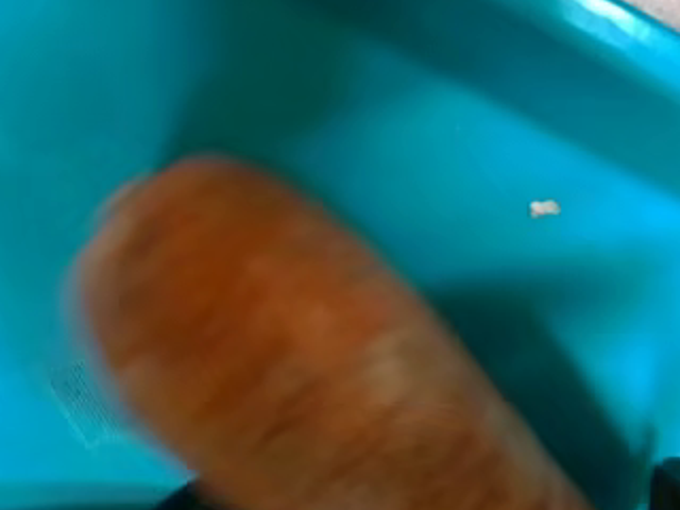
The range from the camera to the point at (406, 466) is 6.7 centimeters.
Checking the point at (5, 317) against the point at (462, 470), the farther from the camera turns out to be the point at (5, 317).
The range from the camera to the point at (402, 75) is 7.6 centimeters.
